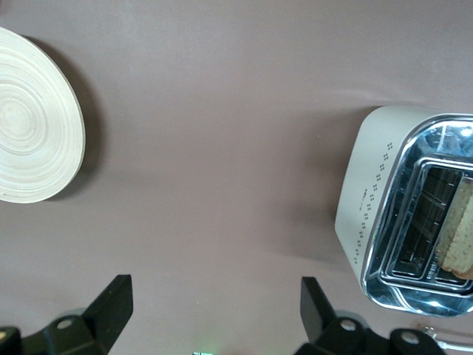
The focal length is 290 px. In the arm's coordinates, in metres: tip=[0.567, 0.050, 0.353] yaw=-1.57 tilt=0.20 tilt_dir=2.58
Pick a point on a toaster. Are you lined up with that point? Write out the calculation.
Toaster: at (377, 199)
Spot straight below the gripper: (251, 156)
Offset right in the image ≈ 0.160 m
Offset up in the image ≈ -0.019 m
Image right, in the arm's axes = (cos(yaw), sin(yaw)) = (cos(-1.57), sin(-1.57)) = (0.001, -1.000)
Image up, in the arm's axes = (-sin(yaw), cos(yaw)) = (1.000, 0.001)
Move = offset right · image right + offset up · image up = 0.160 · (0.001, -1.000) + (-0.019) · (1.000, 0.001) = (-0.019, -0.160) m
Target = tip + move = (0.567, 0.050) + (-0.019, -0.160) = (0.548, -0.110) m
Distance to move = √((-0.019)² + (-0.160)²) = 0.161 m
Lined up (within 0.02 m)? 0.161 ≥ 0.02, so no
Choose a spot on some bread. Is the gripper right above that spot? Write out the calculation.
Bread: at (463, 235)
Spot straight below the gripper: (251, 156)
Offset right in the image ≈ 0.242 m
Offset up in the image ≈ -0.047 m
Image right, in the arm's axes = (cos(yaw), sin(yaw)) = (cos(-1.57), sin(-1.57)) = (0.001, -1.000)
Image up, in the arm's axes = (-sin(yaw), cos(yaw)) = (1.000, 0.001)
Move = offset right · image right + offset up · image up = 0.242 · (0.001, -1.000) + (-0.047) · (1.000, 0.001) = (-0.047, -0.242) m
Target = tip + move = (0.567, 0.050) + (-0.047, -0.242) = (0.520, -0.192) m
Distance to move = √((-0.047)² + (-0.242)²) = 0.247 m
Lined up (within 0.02 m)? 0.247 ≥ 0.02, so no
